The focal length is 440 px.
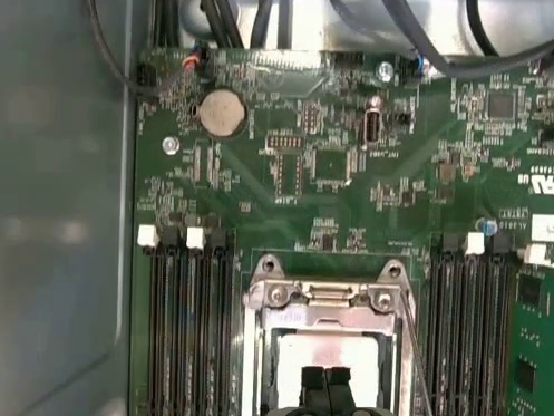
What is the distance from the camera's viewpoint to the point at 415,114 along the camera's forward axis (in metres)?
0.193

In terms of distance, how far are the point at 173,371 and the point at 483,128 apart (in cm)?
17.6

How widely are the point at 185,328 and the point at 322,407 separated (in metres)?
0.093

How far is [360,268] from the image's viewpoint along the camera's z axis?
0.195 metres

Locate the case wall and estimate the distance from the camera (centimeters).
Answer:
[37, 223], 14.0 centimeters

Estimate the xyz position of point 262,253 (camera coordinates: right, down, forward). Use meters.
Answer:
(-0.006, 0.020, 0.199)

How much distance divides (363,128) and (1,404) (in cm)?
15.9

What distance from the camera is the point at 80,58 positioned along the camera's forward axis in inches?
6.34

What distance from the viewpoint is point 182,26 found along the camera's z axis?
218 mm

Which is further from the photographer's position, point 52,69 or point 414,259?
point 414,259

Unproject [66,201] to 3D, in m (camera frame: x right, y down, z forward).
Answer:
(-0.072, -0.002, 0.155)

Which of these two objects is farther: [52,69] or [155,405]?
[155,405]

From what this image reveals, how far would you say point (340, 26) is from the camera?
20.9 centimetres

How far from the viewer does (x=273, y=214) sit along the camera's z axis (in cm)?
19.8

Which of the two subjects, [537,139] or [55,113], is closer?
[55,113]

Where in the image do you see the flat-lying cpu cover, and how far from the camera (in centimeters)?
(326, 294), 19.0 centimeters

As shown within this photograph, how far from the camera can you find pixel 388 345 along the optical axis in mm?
191

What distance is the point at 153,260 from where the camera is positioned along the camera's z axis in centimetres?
19.9

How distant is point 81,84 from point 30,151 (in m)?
0.040
